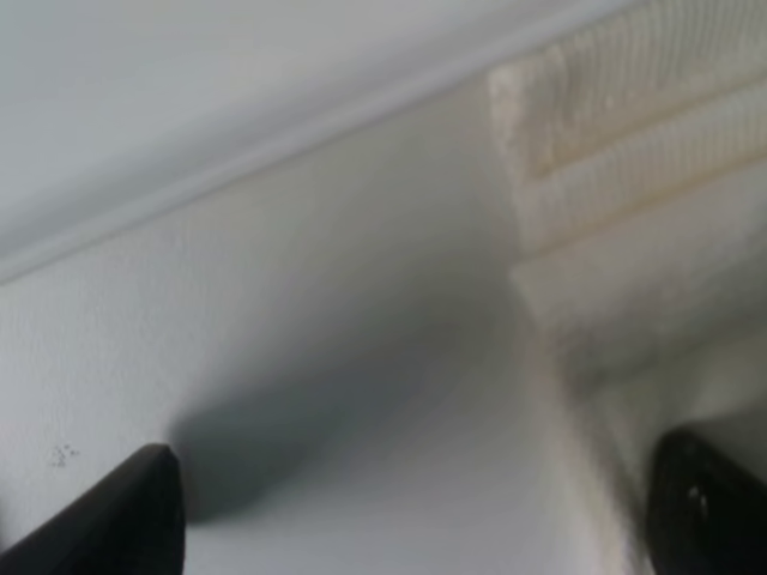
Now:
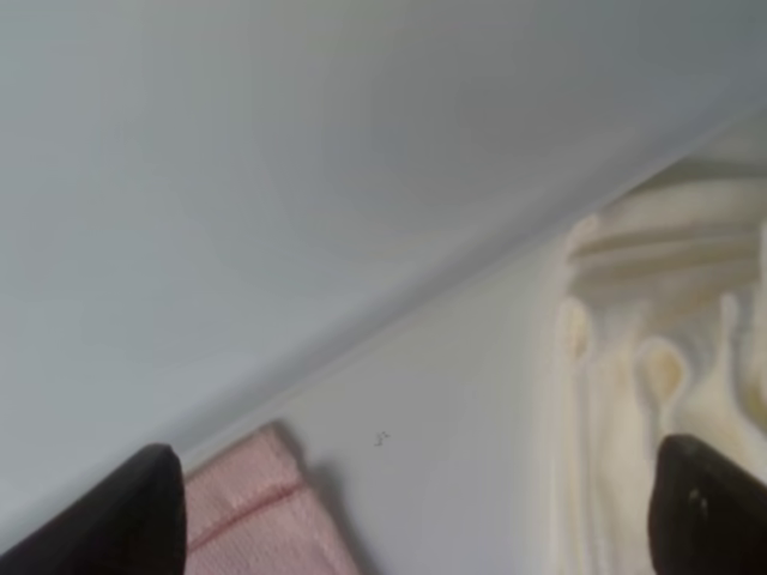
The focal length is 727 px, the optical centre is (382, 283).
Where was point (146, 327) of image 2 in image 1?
out of view
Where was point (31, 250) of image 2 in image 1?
out of view
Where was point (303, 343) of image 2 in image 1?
out of view
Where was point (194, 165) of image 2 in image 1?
out of view
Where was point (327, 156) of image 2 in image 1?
out of view
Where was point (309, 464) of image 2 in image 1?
out of view
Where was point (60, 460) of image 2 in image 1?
out of view
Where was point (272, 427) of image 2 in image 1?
out of view
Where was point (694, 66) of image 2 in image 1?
out of view
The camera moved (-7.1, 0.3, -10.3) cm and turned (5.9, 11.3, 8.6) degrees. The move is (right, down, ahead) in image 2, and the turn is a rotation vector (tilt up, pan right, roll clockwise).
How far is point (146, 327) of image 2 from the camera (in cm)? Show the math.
In image 1: out of view, so can't triangulate
Depth by eye ≈ 18.5 cm
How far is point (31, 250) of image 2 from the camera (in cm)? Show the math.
In image 1: out of view, so can't triangulate
Depth by eye ≈ 17.5 cm
